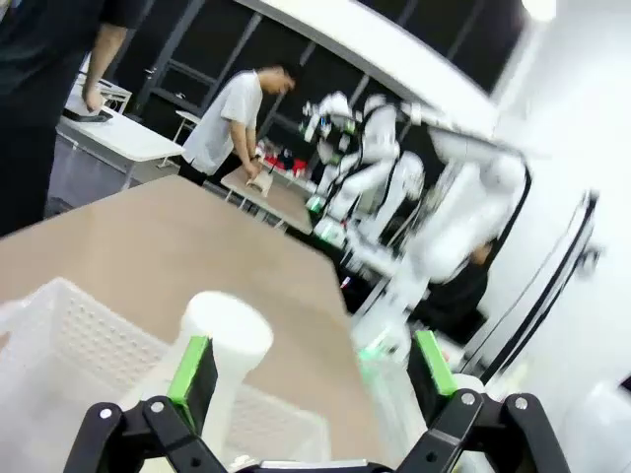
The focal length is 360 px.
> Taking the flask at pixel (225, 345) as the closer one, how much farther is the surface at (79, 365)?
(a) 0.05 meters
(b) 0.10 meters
(b)
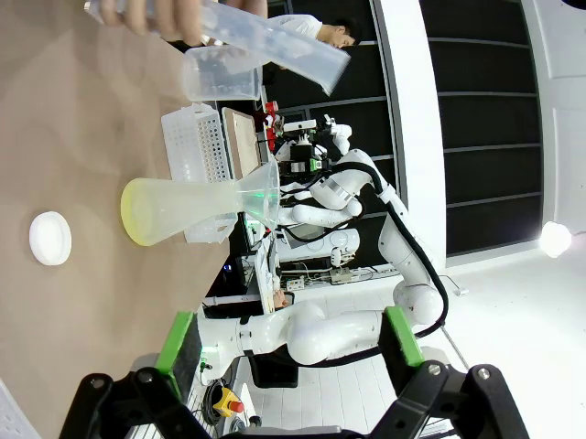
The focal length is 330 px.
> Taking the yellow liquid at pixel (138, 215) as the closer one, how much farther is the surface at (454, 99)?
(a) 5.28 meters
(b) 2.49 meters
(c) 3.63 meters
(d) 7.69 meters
(c)
